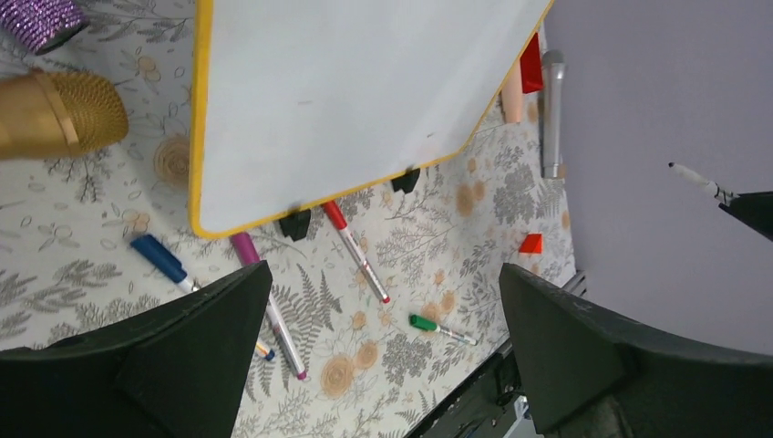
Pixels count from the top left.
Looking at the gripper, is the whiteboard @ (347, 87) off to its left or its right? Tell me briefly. Going by the photo, left.
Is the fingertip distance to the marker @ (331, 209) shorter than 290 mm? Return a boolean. true
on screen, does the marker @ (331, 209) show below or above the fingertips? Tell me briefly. The marker @ (331, 209) appears above the fingertips in the picture.
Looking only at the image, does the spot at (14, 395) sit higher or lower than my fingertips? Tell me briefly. The spot at (14, 395) is lower in the image.
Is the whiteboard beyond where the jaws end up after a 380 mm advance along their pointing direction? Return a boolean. false
